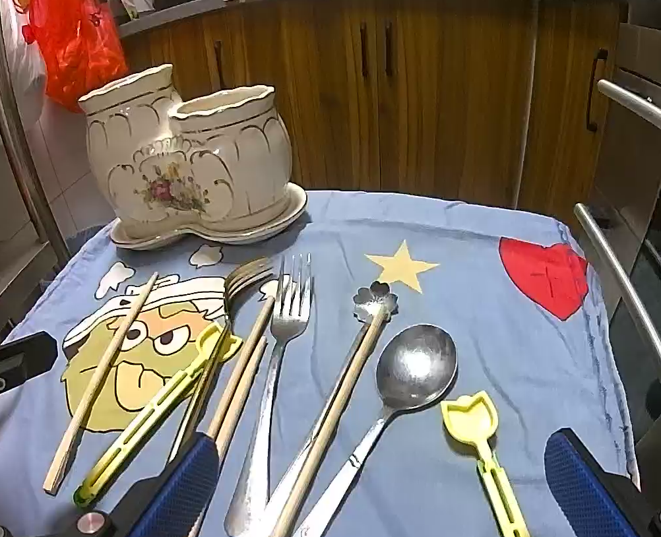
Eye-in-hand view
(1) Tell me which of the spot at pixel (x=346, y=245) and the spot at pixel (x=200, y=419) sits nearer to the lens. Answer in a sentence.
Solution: Of the spot at pixel (x=346, y=245) and the spot at pixel (x=200, y=419), the lower depth value goes to the spot at pixel (x=200, y=419).
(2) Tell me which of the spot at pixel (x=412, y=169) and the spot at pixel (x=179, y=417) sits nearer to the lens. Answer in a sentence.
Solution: Of the spot at pixel (x=412, y=169) and the spot at pixel (x=179, y=417), the lower depth value goes to the spot at pixel (x=179, y=417).
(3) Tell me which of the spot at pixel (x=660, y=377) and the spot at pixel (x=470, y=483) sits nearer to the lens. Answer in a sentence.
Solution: Of the spot at pixel (x=660, y=377) and the spot at pixel (x=470, y=483), the lower depth value goes to the spot at pixel (x=470, y=483).
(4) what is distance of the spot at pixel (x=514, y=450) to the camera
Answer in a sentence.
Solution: The z-distance from the camera to the spot at pixel (x=514, y=450) is 6.2 inches.
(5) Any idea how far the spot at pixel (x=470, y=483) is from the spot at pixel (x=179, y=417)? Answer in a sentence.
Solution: The Euclidean distance from the spot at pixel (x=470, y=483) to the spot at pixel (x=179, y=417) measures 6.0 inches.
